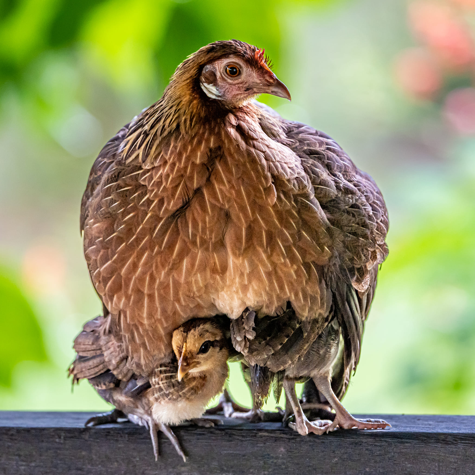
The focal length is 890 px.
Operator: Does a 130 mm opening suffice to grasp the chick at [163, 383] across its width? Yes or no?
Robot: yes
